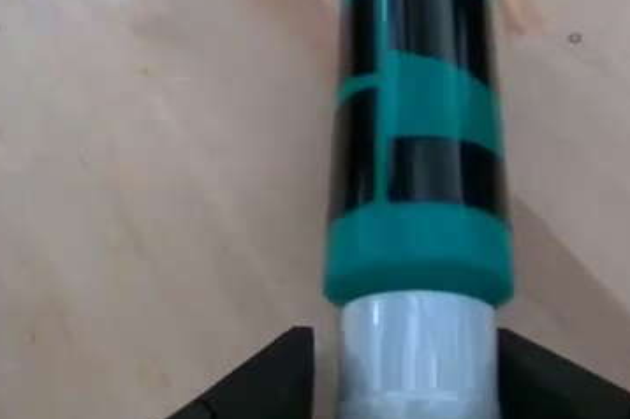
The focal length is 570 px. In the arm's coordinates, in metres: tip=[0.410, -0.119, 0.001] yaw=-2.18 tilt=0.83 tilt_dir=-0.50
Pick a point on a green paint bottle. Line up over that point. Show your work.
Green paint bottle: pixel (419, 131)
Going straight down, the gripper lands at: (402, 358)
Error right in the picture ≈ 0.006 m
Error up in the picture ≈ 0.028 m
Picture right, in the arm's axes = (cos(yaw), sin(yaw)) = (cos(-2.18), sin(-2.18)) = (-0.572, -0.820)
Picture up, in the arm's axes = (-sin(yaw), cos(yaw)) = (0.820, -0.572)
Move = error right × picture right + error up × picture up = 0.006 × (-0.572, -0.820) + 0.028 × (0.820, -0.572) = (0.020, -0.021) m
Goal = tip + move = (0.410, -0.119) + (0.020, -0.021) = (0.430, -0.140) m
Length of the move = √(0.020² + (-0.021)²) = 0.029 m
Already lined up (within 0.02 m)? 0.029 ≥ 0.02, so no
